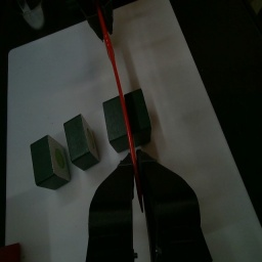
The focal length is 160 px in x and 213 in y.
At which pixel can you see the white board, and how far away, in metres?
[41,87], 0.199 metres

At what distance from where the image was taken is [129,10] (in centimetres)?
21.4

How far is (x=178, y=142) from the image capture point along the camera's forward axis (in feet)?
0.534

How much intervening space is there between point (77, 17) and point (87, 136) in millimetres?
149

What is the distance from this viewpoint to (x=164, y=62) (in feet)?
0.617

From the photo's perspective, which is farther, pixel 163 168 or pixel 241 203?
pixel 241 203

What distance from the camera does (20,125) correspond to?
0.619 feet

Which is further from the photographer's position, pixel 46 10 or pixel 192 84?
pixel 46 10

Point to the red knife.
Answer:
(115, 72)

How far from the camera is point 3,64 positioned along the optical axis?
0.215 metres

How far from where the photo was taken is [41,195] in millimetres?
165

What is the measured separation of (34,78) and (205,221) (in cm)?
23.3

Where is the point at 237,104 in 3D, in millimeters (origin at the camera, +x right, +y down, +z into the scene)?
(113, -23, 166)

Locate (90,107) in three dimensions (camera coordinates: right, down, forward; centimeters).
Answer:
(-4.8, -2.3, 18.4)

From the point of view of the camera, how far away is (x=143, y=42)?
198 mm

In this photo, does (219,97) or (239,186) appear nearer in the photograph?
(239,186)

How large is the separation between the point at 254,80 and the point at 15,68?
29.4cm

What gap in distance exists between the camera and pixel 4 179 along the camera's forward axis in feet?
0.572

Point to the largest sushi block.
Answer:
(130, 118)
